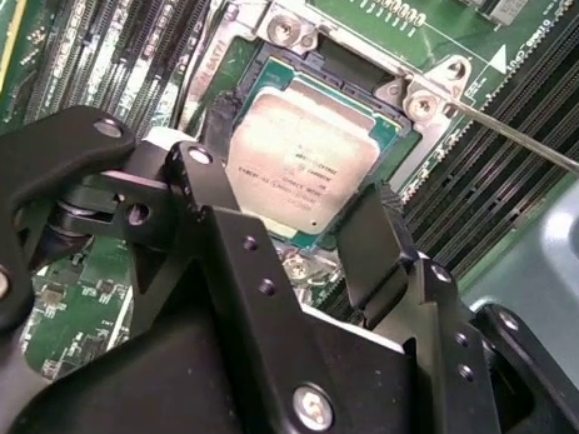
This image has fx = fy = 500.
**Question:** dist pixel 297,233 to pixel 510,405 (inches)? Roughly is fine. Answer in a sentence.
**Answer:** The real-world distance between pixel 297,233 and pixel 510,405 is approximately 3 in.

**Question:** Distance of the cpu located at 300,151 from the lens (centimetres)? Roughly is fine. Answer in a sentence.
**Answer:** In camera coordinates, the cpu located at 300,151 has a depth of 15 cm.

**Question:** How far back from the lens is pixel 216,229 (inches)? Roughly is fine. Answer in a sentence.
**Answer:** The distance from the camera to pixel 216,229 is 3 in.

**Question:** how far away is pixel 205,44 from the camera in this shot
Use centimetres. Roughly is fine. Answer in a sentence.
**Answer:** Pixel 205,44 sits 13 cm from the camera.

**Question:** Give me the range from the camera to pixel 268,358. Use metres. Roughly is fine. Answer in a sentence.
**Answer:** In this image, the depth of pixel 268,358 is roughly 0.07 m.

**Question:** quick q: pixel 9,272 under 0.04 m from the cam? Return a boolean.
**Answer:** False

